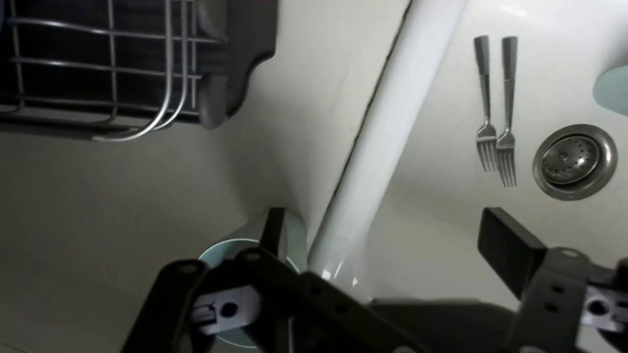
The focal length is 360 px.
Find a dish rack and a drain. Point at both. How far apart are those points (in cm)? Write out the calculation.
Dish rack: at (113, 63), depth ≈ 31.3 cm
Drain: at (571, 159), depth ≈ 53.2 cm
Offset in the image plane ≈ 55.6 cm
Depth offset = 53.2 − 31.3 = 21.9 cm
Total distance = √(offset in the image plane² + depth offset²) = √(55.6² + 21.9²) = 59.8 cm
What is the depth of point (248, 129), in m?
0.362
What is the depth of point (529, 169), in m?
0.538
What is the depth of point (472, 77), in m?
0.513
